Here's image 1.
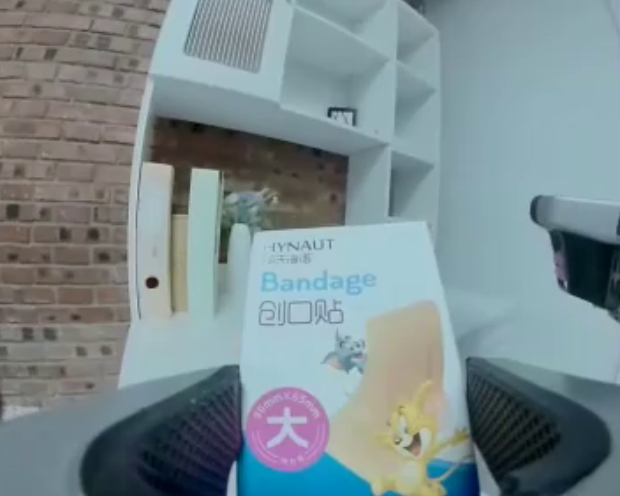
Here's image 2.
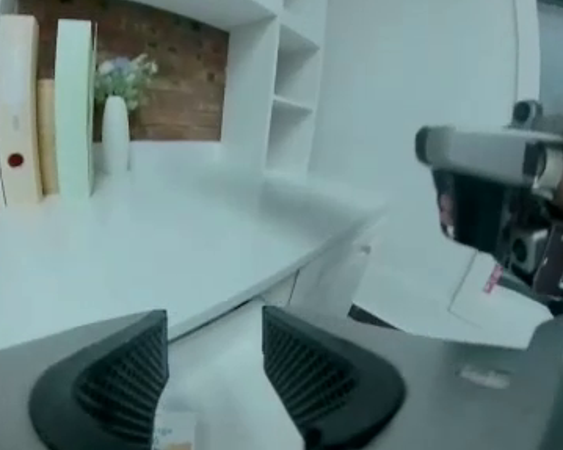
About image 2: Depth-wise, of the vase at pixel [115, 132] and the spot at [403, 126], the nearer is the vase at pixel [115, 132].
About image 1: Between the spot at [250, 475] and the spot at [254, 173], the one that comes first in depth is the spot at [250, 475].
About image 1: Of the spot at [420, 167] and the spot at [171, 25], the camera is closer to the spot at [171, 25].
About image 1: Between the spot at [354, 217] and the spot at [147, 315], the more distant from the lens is the spot at [354, 217].
